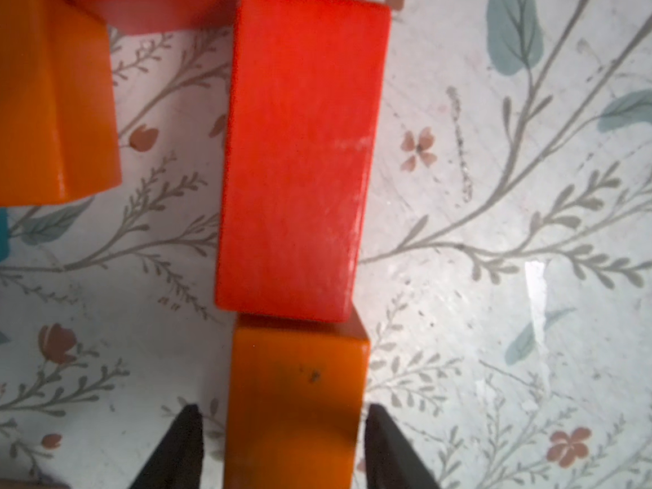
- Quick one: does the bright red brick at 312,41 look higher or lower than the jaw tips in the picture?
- higher
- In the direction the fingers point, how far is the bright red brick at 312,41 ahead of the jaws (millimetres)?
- ~13 mm
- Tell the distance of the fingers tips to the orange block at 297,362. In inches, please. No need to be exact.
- ~1 in
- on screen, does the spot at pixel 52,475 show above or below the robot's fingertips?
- below
